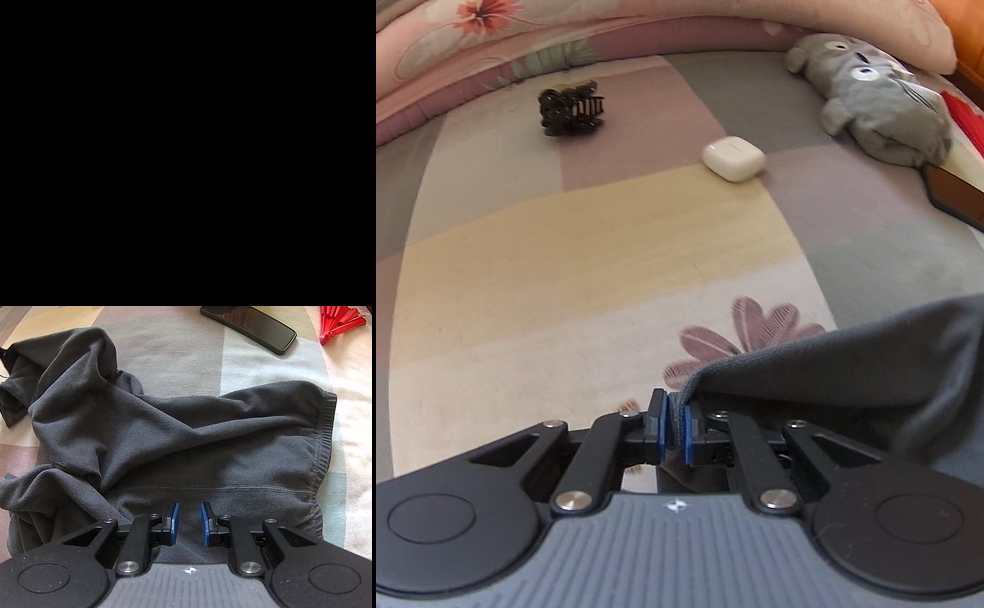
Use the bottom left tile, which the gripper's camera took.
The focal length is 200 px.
**Question:** For this image, determine the depth of the bed near column 364, row 441.
**Answer:** It's about 21.3 cm away.

**Question:** For this image, determine the depth of the dark grey sweatshirt near column 186, row 441.
**Answer:** It's about 20.8 cm away.

**Question:** For this image, determine the depth of the spot at column 260, row 339.
**Answer:** It's about 25.8 cm away.

**Question:** For this image, determine the depth of the phone near column 248, row 323.
**Answer:** It's about 26.6 cm away.

**Question:** For this image, determine the depth of the red folding fan near column 338, row 316.
**Answer:** It's about 27.6 cm away.

